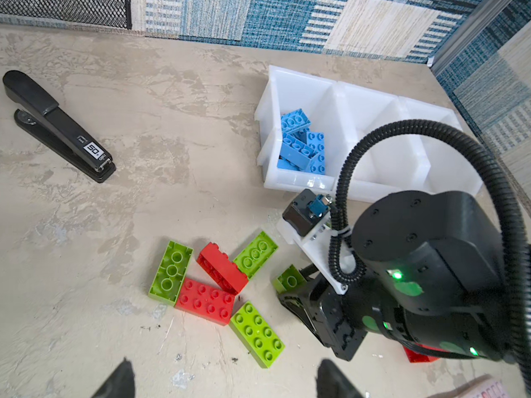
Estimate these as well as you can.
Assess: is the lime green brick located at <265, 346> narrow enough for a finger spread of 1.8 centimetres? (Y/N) N
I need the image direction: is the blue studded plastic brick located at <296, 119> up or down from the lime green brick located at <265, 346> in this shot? up
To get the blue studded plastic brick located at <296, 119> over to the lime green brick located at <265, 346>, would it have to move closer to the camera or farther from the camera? closer
